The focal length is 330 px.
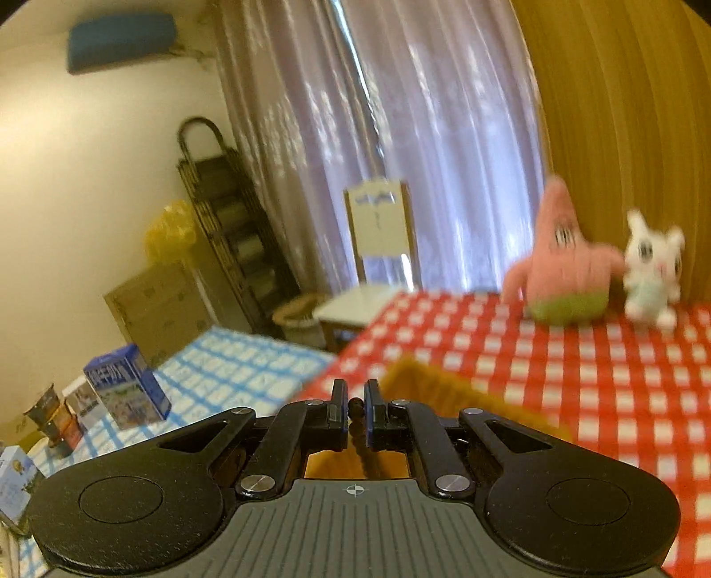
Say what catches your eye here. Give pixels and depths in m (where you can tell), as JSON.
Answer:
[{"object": "plush toys", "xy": [565, 276], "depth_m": 0.440}, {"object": "necklace", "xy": [356, 411]}, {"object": "tray", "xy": [445, 391], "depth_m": 0.328}]

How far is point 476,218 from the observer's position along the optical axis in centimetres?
142.0

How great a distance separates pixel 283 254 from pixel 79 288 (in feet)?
4.582

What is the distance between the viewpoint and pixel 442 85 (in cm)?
119.2

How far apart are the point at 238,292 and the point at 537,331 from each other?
1904mm

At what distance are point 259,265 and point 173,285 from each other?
87.4 centimetres

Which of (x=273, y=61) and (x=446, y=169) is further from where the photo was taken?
(x=273, y=61)

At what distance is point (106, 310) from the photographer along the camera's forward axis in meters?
1.464

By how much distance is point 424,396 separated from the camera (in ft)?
1.112

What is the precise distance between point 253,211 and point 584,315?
2.140 metres

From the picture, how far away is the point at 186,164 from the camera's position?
5.889 ft

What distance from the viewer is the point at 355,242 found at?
5.750 ft

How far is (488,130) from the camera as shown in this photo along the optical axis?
1.198 meters

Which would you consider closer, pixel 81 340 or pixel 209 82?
pixel 81 340

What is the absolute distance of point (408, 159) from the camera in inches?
57.39

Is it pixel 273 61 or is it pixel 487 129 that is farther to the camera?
pixel 273 61

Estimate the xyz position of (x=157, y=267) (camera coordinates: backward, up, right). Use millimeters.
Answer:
(-1364, 185, -925)

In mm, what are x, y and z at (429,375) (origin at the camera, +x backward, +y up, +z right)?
(-330, -69, 77)
